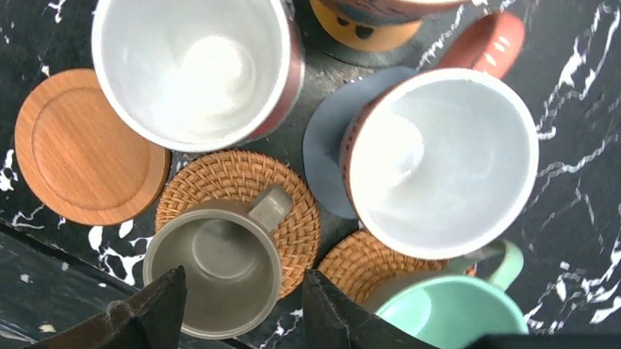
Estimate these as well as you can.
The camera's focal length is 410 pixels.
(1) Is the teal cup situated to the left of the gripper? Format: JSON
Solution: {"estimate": false}
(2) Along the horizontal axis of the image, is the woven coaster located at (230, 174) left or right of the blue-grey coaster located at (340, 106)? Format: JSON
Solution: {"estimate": "left"}
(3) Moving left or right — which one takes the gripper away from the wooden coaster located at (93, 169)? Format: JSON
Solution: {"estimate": "right"}
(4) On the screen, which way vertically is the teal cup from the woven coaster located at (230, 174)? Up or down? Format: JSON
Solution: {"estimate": "down"}
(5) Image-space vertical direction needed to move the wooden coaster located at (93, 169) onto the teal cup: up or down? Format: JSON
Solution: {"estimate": "down"}
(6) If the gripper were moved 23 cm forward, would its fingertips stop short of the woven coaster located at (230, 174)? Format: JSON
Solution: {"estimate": false}
